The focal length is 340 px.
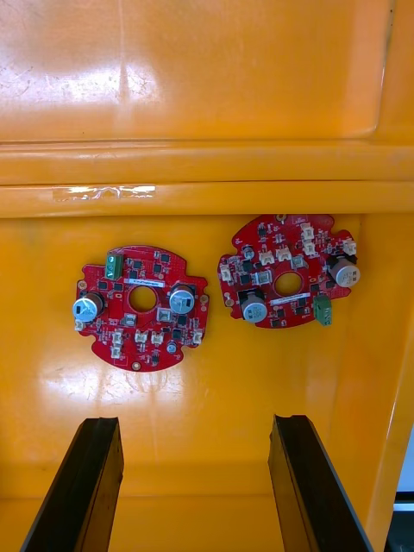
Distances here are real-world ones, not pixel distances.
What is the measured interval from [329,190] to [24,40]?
0.188 metres

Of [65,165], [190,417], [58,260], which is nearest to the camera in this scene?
[65,165]

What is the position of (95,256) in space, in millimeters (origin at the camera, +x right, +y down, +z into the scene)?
(-71, -8, 231)

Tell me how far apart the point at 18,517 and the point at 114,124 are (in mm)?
340

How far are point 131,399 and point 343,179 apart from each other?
22.3 cm

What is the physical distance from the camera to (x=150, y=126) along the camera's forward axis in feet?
0.676

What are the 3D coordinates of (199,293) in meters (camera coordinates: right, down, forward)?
(0.001, 0.018, 0.235)

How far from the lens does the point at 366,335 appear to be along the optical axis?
8.81 inches

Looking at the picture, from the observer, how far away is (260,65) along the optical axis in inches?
7.69

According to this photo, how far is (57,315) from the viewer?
0.245 metres

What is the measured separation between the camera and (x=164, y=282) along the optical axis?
233 mm

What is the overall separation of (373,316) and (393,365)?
34mm

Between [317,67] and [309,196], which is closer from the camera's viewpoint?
[309,196]

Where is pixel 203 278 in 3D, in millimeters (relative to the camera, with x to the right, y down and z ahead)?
(3, 7, 233)

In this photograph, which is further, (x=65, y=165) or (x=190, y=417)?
(x=190, y=417)

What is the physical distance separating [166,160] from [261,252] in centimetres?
9.4

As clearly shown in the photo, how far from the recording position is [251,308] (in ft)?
0.722

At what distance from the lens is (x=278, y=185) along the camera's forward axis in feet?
0.509

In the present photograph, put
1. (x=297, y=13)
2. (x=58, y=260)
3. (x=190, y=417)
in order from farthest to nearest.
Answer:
(x=190, y=417) > (x=58, y=260) > (x=297, y=13)

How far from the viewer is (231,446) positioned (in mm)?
289

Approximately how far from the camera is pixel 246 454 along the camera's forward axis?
0.292 m

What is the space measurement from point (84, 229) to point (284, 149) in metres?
0.140

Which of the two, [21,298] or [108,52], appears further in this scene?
[21,298]
